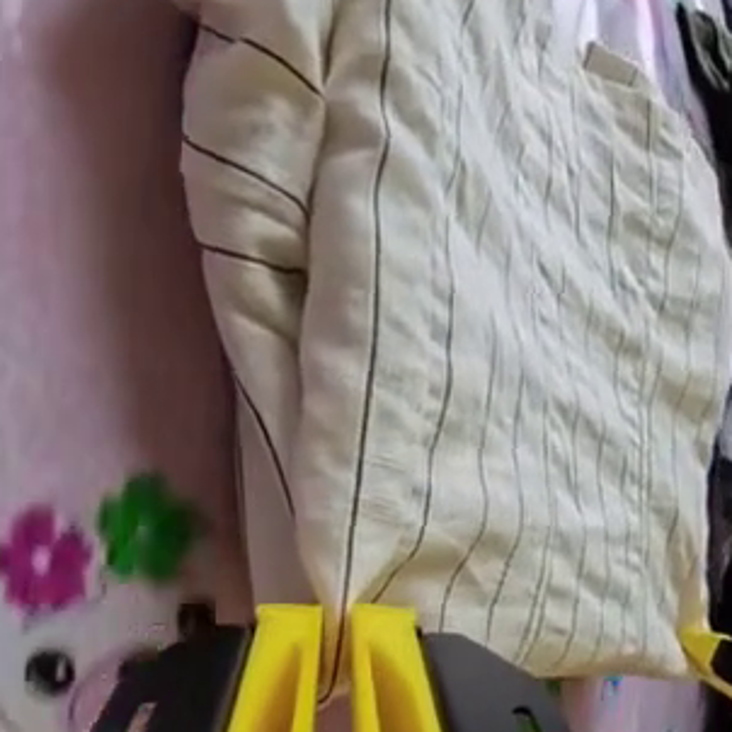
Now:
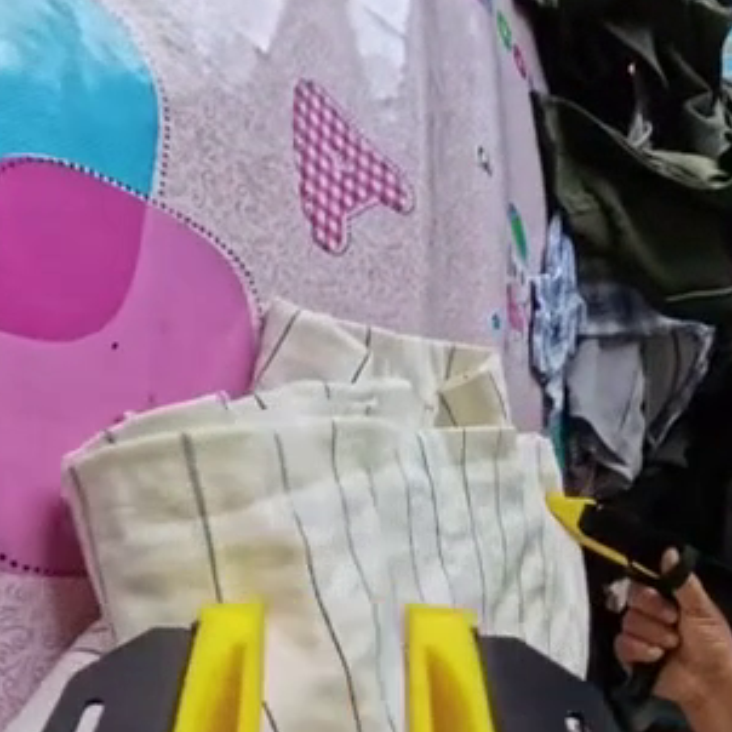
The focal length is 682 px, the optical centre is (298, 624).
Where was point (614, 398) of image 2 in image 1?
out of view
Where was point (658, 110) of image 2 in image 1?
out of view
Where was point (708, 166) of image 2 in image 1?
out of view
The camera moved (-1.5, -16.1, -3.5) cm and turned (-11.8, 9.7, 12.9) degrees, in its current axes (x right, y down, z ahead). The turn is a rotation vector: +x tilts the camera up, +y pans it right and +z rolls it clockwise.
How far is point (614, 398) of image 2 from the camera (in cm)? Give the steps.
Match in image 1: out of view, so can't triangulate
Depth: about 65.6 cm
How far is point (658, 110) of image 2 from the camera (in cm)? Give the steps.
Match in image 1: out of view, so can't triangulate
Depth: about 56.4 cm
